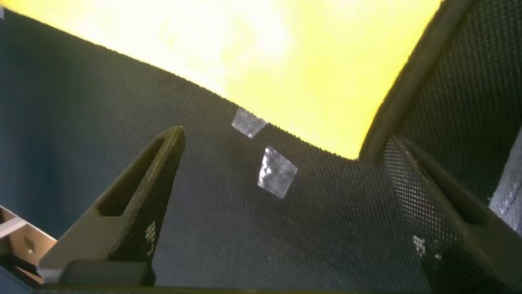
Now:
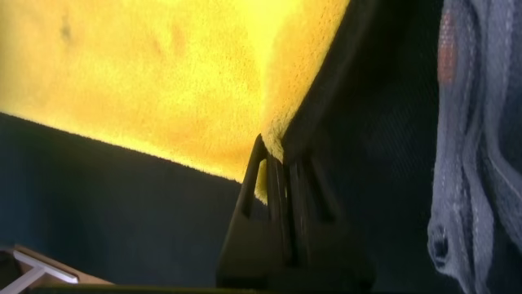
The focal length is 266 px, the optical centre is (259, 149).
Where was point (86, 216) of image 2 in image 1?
[65, 180]
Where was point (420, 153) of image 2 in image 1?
[477, 175]
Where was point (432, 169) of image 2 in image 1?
[487, 197]
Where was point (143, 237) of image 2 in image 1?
hidden
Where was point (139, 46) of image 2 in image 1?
out of view
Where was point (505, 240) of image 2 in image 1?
out of view
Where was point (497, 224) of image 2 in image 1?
out of view
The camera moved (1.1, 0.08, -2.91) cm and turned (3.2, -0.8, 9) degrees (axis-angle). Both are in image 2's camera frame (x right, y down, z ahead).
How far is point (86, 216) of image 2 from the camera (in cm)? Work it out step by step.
Same point in image 1: (65, 180)
Lens distortion: small
With the camera's turn undone = (65, 180) rotated by (-3.2, 0.8, -9) degrees = (77, 225)
Parallax in x = 77 - 86 = -9 px, too small to triangulate
Estimated depth ≈ 25.9 cm
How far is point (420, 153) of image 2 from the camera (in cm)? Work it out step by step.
Same point in image 1: (477, 175)
Lens distortion: small
With the camera's turn undone = (477, 175) rotated by (-3.2, 0.8, -9) degrees = (487, 155)
Parallax in x = 487 - 420 = 67 px
Pixels from centre = 487 - 259 = 228 px
Depth = (focal length * move right - pixels from centre * move ahead) / parallax = (266 * 1.1 - 228 * (-2.91)) / 67 = (292.6 - (-663.48)) / 67 = 956.08 / 67 = 14.3 cm
